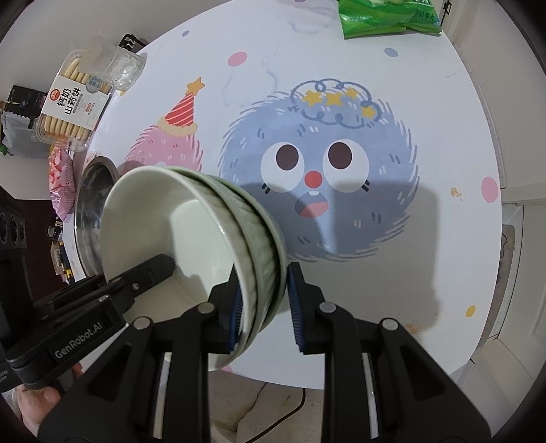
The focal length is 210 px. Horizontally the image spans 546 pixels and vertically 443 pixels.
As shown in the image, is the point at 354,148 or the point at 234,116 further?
the point at 234,116

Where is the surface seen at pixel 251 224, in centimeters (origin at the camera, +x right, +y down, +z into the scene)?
(-1.1, 0.1, 10.5)

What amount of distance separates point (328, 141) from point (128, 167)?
277mm

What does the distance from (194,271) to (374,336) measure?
0.13 metres

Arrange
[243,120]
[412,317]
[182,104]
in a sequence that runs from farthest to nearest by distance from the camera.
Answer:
[182,104]
[243,120]
[412,317]

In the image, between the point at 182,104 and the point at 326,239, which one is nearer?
the point at 326,239

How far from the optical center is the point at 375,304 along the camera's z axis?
160 millimetres

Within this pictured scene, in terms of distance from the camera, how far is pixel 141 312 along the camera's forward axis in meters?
0.12

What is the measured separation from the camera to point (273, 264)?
112mm

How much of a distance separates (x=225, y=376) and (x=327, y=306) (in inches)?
8.98

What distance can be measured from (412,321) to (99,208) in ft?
1.44

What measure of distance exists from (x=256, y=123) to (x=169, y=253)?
14.2cm

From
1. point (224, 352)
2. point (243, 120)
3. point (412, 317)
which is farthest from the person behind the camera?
point (243, 120)

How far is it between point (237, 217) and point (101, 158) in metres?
0.24

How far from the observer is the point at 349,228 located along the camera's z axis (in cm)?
16.7

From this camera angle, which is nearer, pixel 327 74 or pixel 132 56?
pixel 327 74

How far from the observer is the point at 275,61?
180mm

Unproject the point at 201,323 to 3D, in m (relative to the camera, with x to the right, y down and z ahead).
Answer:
(-0.026, 0.038, 0.068)

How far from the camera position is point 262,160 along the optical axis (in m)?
0.19

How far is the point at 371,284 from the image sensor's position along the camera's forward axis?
0.530 ft

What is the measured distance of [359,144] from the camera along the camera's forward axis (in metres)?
0.16

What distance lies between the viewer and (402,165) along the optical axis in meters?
0.15

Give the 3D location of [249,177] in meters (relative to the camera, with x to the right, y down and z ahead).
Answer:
(-0.021, -0.041, 0.193)
